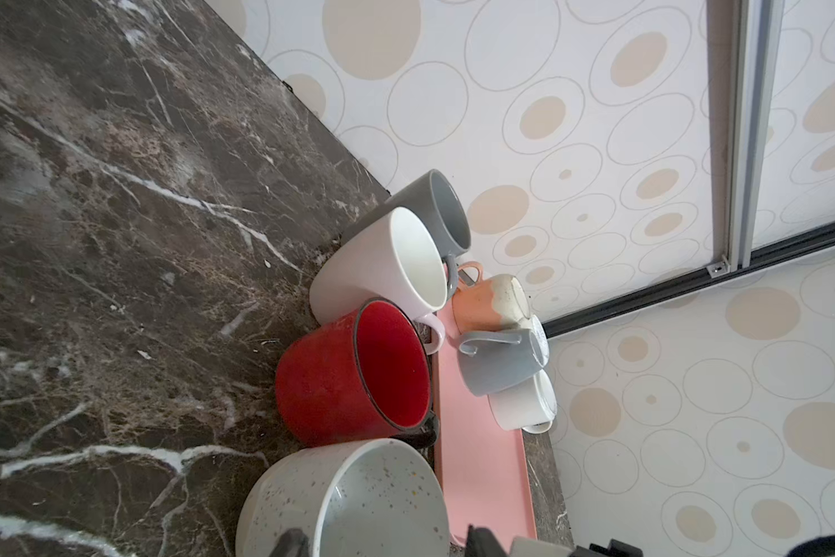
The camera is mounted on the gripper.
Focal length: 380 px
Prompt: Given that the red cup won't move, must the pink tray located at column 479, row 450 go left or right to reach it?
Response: Left

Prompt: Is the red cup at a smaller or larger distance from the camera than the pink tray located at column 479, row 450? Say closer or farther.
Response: Closer

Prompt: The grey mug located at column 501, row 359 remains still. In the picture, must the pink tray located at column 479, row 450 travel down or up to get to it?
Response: Up

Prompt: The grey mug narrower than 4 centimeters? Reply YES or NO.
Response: NO

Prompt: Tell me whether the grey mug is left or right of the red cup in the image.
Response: Right

